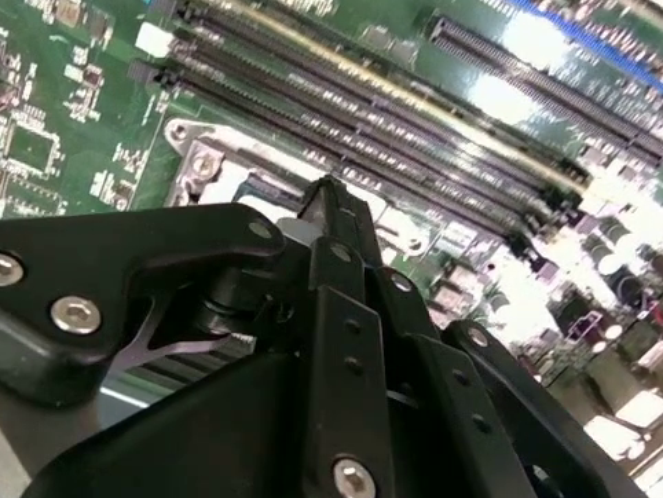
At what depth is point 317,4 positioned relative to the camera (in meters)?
0.17

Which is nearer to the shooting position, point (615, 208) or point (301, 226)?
point (301, 226)

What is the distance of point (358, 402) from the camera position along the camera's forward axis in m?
0.08

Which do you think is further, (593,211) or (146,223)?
(593,211)

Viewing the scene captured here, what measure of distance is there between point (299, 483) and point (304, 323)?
3.6cm

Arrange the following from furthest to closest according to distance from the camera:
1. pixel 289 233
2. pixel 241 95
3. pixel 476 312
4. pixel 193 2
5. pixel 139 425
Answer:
pixel 476 312
pixel 241 95
pixel 193 2
pixel 289 233
pixel 139 425

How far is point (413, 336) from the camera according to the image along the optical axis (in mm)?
106

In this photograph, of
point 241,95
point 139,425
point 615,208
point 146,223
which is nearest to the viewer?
point 139,425

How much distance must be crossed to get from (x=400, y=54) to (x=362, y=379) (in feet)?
0.41

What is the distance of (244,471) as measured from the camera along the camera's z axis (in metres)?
0.07

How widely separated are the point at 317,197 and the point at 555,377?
14.9cm

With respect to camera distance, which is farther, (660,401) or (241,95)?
(660,401)

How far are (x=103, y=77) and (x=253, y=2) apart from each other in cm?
5.6

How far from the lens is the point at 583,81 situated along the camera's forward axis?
18.1 cm

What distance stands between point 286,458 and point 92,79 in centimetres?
15.3

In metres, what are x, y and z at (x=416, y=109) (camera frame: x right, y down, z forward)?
(0.028, -0.046, 0.181)

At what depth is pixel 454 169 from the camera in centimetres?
19.2

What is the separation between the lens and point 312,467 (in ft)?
0.21

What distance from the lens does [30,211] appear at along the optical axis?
0.653 ft

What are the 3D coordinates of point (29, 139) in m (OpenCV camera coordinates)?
(-0.107, -0.039, 0.185)

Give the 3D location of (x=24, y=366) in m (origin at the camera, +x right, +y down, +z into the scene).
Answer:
(-0.039, 0.015, 0.066)

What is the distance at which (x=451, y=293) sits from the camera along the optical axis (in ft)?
0.70
